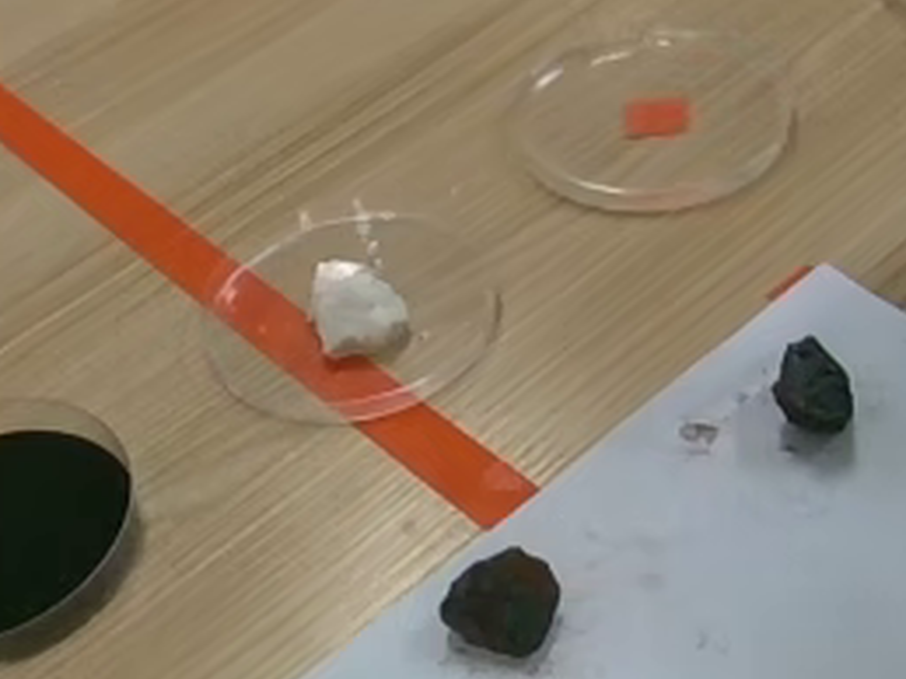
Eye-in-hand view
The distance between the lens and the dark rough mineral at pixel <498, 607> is 0.33 metres.
